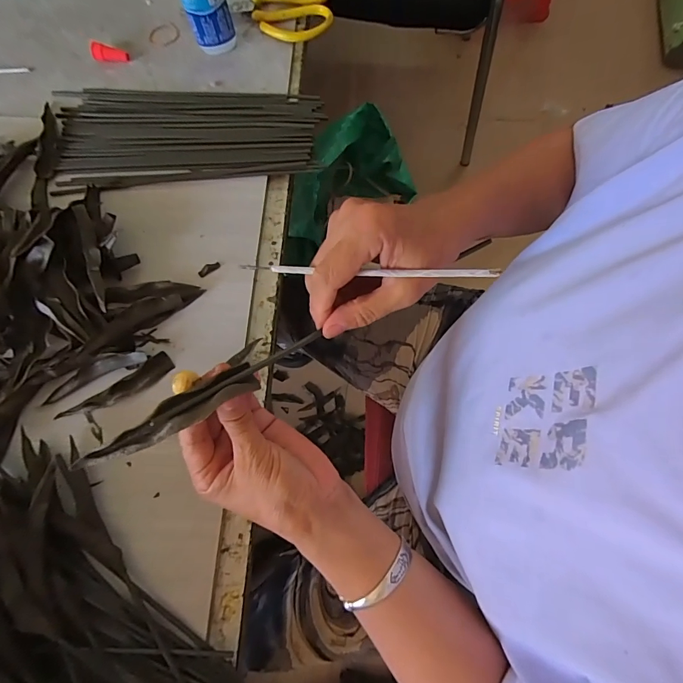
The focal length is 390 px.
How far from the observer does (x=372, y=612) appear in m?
0.28

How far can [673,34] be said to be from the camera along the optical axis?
4.423ft

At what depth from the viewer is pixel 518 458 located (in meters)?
0.23

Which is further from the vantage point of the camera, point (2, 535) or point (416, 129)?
point (416, 129)

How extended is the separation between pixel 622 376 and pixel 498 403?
86mm

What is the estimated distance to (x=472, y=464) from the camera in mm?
268

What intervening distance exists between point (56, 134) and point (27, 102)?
0.277 ft

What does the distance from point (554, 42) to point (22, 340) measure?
73.17 inches

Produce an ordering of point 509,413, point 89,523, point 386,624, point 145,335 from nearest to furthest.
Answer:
point 509,413
point 386,624
point 89,523
point 145,335

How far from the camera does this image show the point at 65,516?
0.33 m

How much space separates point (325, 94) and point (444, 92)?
1.476 feet

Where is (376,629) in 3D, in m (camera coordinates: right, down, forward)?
(0.025, 0.208, 0.285)

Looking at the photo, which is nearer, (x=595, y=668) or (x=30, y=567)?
(x=595, y=668)

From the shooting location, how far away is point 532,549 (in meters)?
0.21

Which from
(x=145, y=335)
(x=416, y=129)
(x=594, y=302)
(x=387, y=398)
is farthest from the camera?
(x=416, y=129)

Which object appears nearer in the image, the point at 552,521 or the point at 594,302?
the point at 552,521

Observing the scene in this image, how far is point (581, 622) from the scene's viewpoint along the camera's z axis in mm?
183

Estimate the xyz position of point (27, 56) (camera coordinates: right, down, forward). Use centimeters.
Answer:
(-40.2, -36.4, 50.4)

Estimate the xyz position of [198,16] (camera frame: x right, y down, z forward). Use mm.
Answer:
(-163, -368, 448)

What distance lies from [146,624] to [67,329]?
0.859 feet

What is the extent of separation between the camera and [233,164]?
44.1 cm

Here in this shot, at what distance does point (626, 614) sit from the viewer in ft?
0.55

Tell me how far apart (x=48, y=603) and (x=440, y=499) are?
0.30 m
